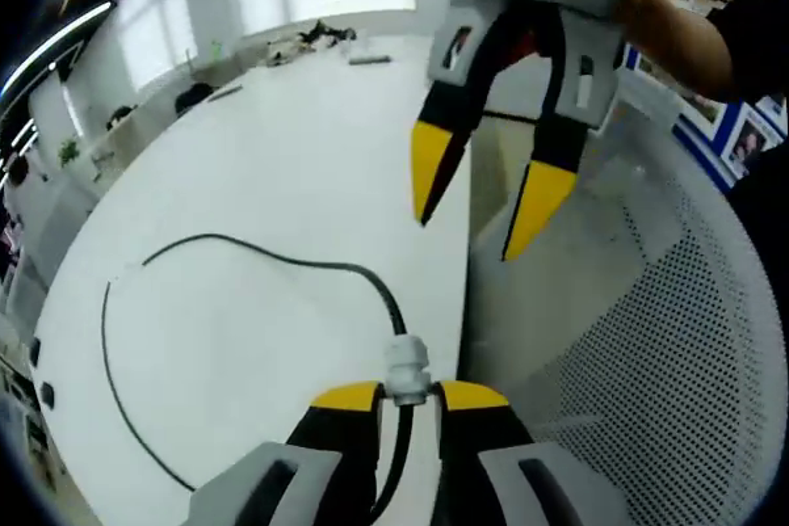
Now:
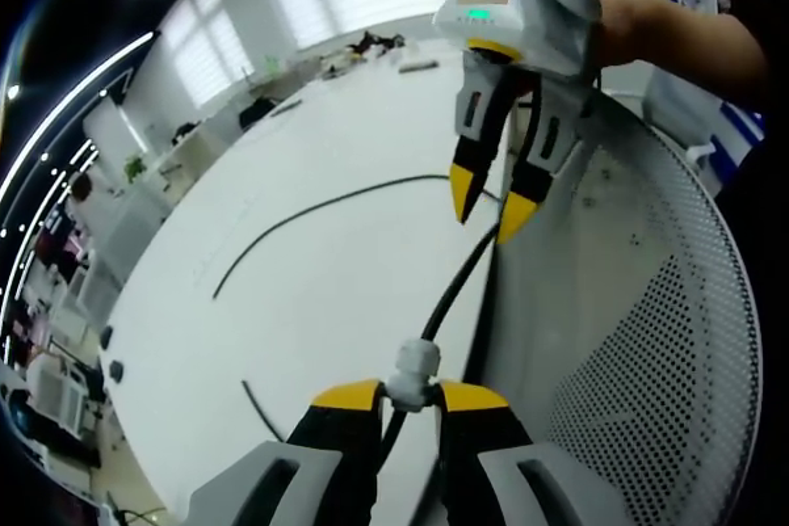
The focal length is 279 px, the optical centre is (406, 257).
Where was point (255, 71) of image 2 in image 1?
[197, 55]
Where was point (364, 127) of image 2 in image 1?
[308, 118]
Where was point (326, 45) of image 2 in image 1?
[273, 32]
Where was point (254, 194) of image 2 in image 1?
[184, 186]
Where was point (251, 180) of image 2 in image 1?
[182, 169]
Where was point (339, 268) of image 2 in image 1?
[283, 276]
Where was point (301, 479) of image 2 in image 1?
on the gripper
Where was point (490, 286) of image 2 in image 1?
[459, 299]
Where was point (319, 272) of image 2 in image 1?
[259, 280]
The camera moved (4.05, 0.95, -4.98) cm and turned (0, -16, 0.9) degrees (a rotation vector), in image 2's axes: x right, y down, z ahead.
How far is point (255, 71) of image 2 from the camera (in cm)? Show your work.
Match in image 1: (197, 55)
Lens distortion: too large to triangulate
Depth ≈ 222.7 cm
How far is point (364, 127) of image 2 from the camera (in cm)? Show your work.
Match in image 1: (308, 118)
Lens distortion: too large to triangulate
Depth ≈ 68.8 cm
